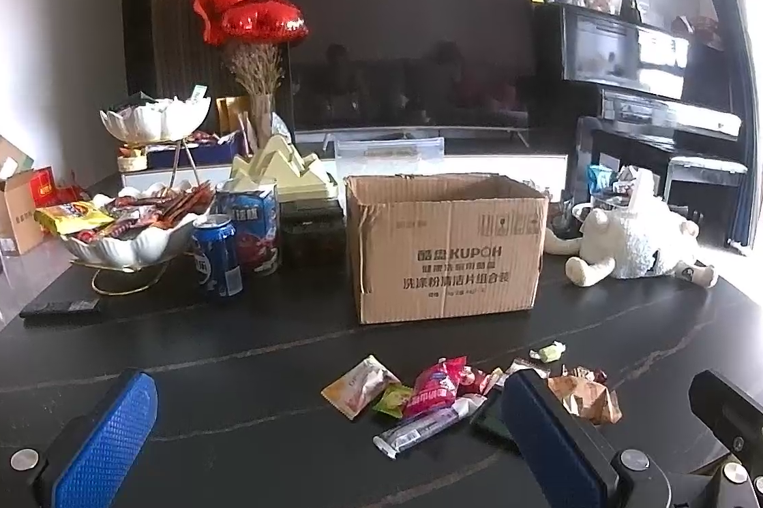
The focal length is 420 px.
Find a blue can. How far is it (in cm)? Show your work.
Pixel: (215, 255)
Edge pixels: (194, 260), (236, 254)
Size in the image = √((236 − 194)² + (260 − 254)²) = 42 px
True size ≈ 5.8 cm
Depth = focal length × true size / size in the image = 420 × 5.8 / 42 = 58.0 cm
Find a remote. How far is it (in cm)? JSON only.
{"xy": [61, 310], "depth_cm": 53.4}
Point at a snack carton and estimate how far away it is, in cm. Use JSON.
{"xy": [251, 229], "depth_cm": 60.7}
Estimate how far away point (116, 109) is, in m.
0.604
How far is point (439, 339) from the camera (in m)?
0.469
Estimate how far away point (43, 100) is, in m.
2.302
